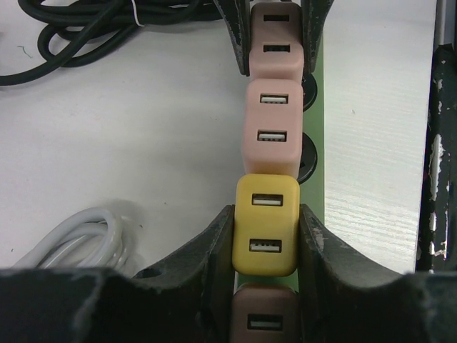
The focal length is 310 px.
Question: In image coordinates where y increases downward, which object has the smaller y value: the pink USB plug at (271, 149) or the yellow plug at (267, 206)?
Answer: the pink USB plug

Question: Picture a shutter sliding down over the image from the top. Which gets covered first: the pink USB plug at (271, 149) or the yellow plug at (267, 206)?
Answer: the pink USB plug

